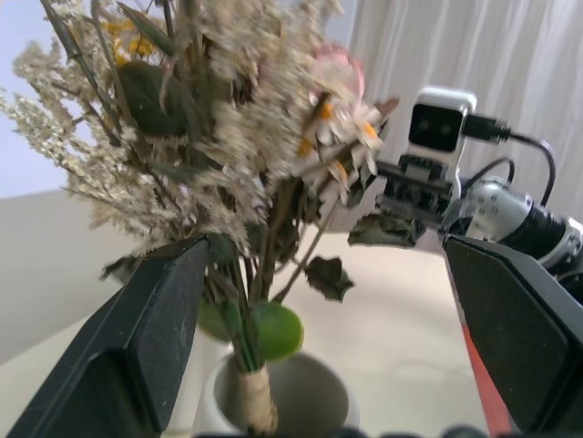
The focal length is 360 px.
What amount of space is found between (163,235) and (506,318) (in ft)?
0.38

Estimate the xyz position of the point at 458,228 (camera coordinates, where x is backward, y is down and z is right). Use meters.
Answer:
(-0.316, 0.008, 0.148)

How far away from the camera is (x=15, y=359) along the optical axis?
292 millimetres

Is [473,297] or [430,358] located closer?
[473,297]

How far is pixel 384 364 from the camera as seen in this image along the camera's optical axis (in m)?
0.37

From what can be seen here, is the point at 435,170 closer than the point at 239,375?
No

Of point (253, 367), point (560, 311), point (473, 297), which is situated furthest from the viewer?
point (253, 367)

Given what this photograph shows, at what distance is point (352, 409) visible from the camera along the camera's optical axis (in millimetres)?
200

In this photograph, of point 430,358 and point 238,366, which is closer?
point 238,366

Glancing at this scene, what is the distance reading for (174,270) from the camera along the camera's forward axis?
0.07 m

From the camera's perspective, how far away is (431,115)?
27.4 centimetres

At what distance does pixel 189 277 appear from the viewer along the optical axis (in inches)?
3.29

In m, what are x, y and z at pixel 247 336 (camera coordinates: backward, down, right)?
(-0.176, 0.057, -0.021)

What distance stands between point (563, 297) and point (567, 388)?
1.6 centimetres

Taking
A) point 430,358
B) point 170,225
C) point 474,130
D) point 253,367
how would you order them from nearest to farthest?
point 170,225, point 253,367, point 474,130, point 430,358

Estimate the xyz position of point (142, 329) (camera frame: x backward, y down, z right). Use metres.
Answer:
(-0.061, 0.019, -0.025)

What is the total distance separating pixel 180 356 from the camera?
77mm

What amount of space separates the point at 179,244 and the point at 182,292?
15mm

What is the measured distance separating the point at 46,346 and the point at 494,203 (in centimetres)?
42.6

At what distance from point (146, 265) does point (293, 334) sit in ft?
0.46

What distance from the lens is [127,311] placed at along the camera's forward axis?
6.4 centimetres

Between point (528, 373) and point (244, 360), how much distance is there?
0.454ft

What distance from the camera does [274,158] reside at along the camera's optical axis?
0.13 m
